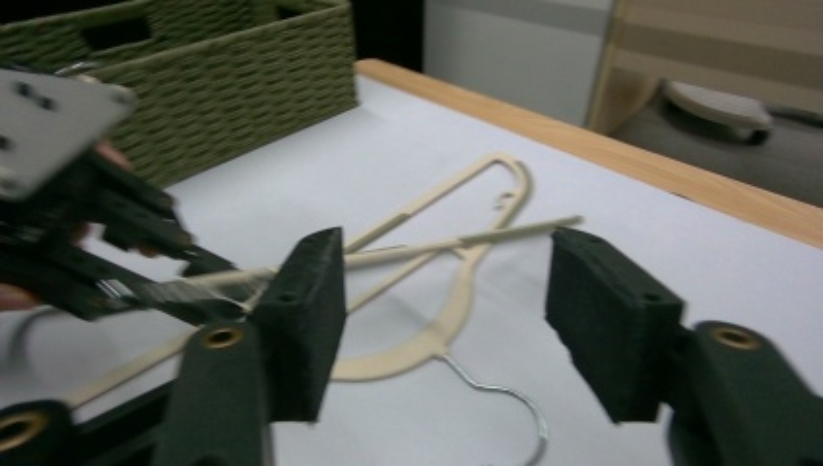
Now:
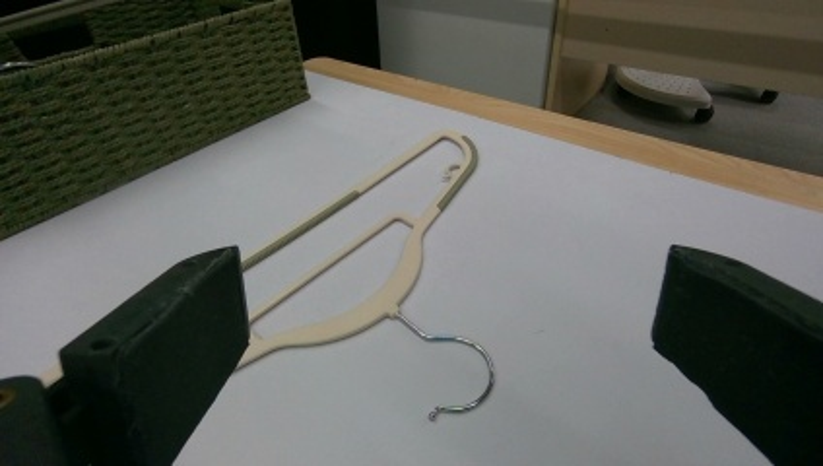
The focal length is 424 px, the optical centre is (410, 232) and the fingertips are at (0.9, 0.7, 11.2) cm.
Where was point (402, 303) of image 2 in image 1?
[451, 344]
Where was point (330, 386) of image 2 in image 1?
[375, 429]
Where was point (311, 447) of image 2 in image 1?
out of view
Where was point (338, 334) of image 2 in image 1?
[385, 372]
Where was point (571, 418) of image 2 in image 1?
out of view
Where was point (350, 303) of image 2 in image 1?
[397, 338]
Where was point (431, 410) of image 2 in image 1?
out of view
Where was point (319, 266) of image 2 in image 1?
[366, 294]
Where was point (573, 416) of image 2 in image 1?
out of view
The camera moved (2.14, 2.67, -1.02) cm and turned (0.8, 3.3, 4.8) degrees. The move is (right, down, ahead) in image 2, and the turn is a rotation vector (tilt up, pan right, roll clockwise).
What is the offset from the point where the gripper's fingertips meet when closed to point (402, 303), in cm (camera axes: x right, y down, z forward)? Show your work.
Match in image 1: (451, 344)
Lens distortion: small
With the camera's turn undone = (451, 344) rotated by (-0.8, -3.3, -4.8) degrees = (436, 347)
Shift in y = 347 - 303 = 44 px
Pixels from centre = 347 - 232 = 115 px
Depth = (focal length · move down - pixels from centre · move ahead) / shift = (424 · 2.67 - 115 · (-1.02)) / 44 = (1132.08 - (-117.3)) / 44 = 1249.38 / 44 = 28.4 cm
Right of the camera = (x - centre x) · depth / focal length = (402 - 410) · 28.4 / 424 = -0.5 cm
Down from the camera = (y - centre y) · depth / focal length = (303 - 232) · 28.4 / 424 = 4.8 cm
Offset = (right, down, depth) - fingertips = (-0.5, 4.8, 28.4) - (0.9, 0.7, 11.2) = (-1.4, 4.1, 17.2) cm
If I closed now, would that point be between the fingertips? no
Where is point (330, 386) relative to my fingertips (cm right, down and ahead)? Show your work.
Match in image 1: (375, 429)
Lens distortion: small
With the camera's turn undone = (375, 429) rotated by (-0.8, -3.3, -4.8) degrees = (367, 441)
Shift in y = 441 - 386 = 55 px
Pixels from centre = 441 - 232 = 209 px
Depth = (focal length · move down - pixels from centre · move ahead) / shift = (424 · 2.67 - 209 · (-1.02)) / 55 = (1132.08 - (-213.18)) / 55 = 1345.26 / 55 = 24.5 cm
Right of the camera ≈ -4.7 cm
Down from the camera ≈ 9.0 cm
Offset = (right, down, depth) - fingertips = (-4.7, 9.0, 24.5) - (0.9, 0.7, 11.2) = (-5.6, 8.3, 13.3) cm
If I closed now, would that point be between the fingertips? no
